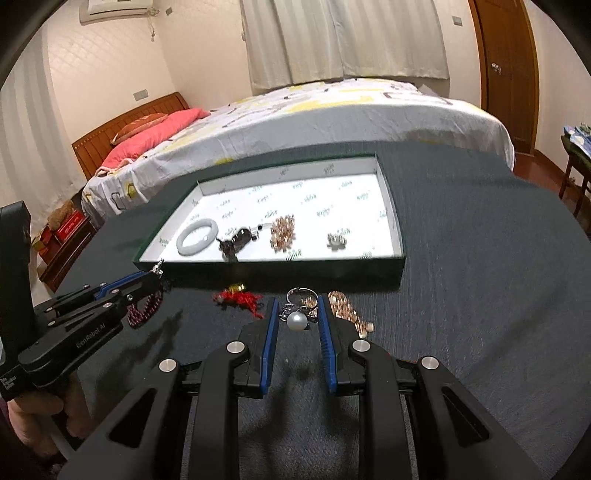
How much distance separates the camera from the pearl at [298, 321], in mm? Reply in plain English.
About 115 millimetres.
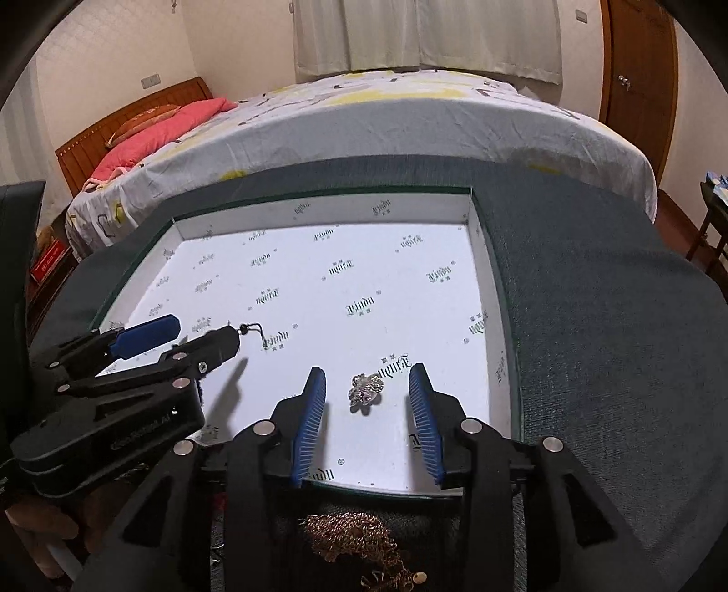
How much distance separates the camera from the dark green cloth at [591, 319], in mm? Reply in plain English.
About 150 millimetres.
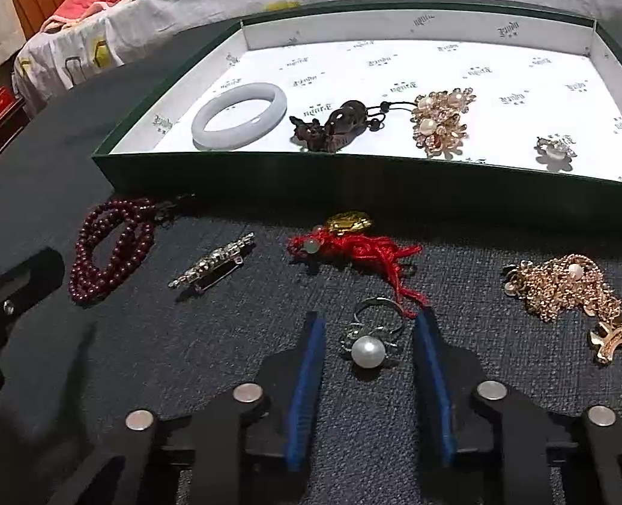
How much distance separates the camera from the dark charm at [335, 129], in mm? Reply in plain English.
About 190 millimetres.
